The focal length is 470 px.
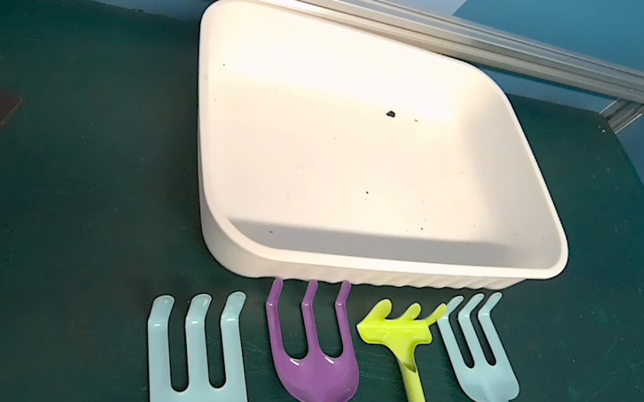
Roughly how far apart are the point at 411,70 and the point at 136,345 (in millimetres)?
374

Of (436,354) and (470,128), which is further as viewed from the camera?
(470,128)

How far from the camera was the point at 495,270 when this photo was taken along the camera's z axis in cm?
40.8

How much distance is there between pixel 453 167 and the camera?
52.9cm

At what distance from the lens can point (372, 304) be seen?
1.350ft

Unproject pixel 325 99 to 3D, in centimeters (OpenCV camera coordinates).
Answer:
(0.3, -9.9, 48.9)

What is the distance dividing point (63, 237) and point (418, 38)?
39.0cm

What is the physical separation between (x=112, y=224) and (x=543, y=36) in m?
0.57

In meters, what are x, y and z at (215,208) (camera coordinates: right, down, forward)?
(-0.070, 0.005, 0.307)

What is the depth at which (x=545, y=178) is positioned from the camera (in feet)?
1.98

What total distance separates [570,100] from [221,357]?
2.049ft

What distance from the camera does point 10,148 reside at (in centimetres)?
33.7

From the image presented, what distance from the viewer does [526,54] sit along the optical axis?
1.869 feet

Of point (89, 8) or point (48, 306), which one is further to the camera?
point (89, 8)

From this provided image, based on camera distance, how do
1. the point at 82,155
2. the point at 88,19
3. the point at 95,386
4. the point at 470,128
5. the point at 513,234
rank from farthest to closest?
the point at 470,128, the point at 513,234, the point at 88,19, the point at 82,155, the point at 95,386

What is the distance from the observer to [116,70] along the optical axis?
404 mm

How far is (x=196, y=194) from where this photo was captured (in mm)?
384

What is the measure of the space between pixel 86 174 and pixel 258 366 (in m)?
0.18

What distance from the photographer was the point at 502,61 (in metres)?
0.56

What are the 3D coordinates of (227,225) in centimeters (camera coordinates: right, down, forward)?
(-6.2, 1.5, 30.8)

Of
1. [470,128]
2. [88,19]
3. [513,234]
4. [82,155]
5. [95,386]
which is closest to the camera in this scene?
[95,386]

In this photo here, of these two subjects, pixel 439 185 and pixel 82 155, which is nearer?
pixel 82 155

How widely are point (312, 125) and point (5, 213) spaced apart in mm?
264
